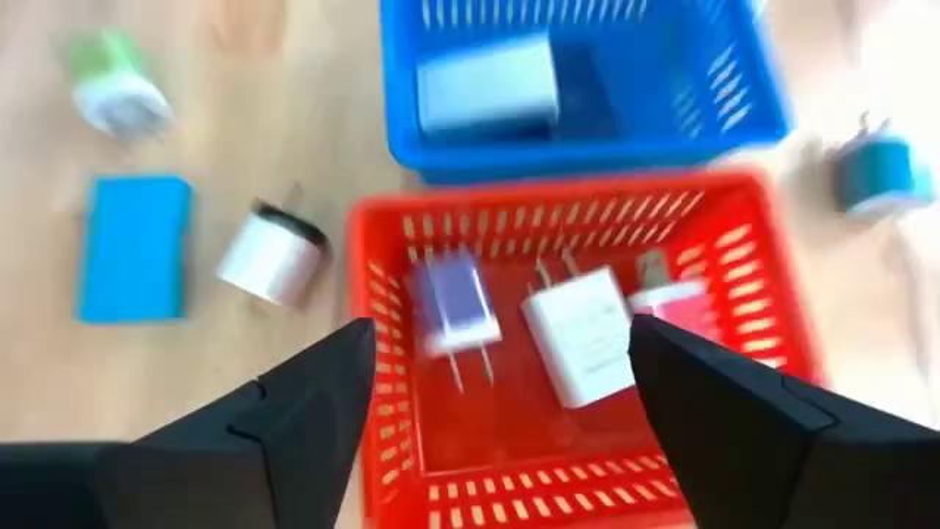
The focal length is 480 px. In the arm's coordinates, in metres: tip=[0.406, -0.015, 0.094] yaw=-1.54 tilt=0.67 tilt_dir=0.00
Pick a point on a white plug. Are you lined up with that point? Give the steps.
White plug: at (576, 313)
Spot straight below the gripper: (486, 375)
Gap right in the image ≈ 0.036 m
Gap up in the image ≈ 0.023 m
Image right, in the arm's axes = (cos(yaw), sin(yaw)) = (cos(-1.54), sin(-1.54)) = (0.031, -1.000)
Image up, in the arm's axes = (-sin(yaw), cos(yaw)) = (1.000, 0.031)
Move = gap right · image right + gap up · image up = 0.036 · (0.031, -1.000) + 0.023 · (1.000, 0.031) = (0.024, -0.035) m
Goal = tip + move = (0.406, -0.015) + (0.024, -0.035) = (0.430, -0.050) m
Length of the move = √(0.024² + (-0.035)²) = 0.042 m
Lined up (within 0.02 m)? 0.042 ≥ 0.02, so no
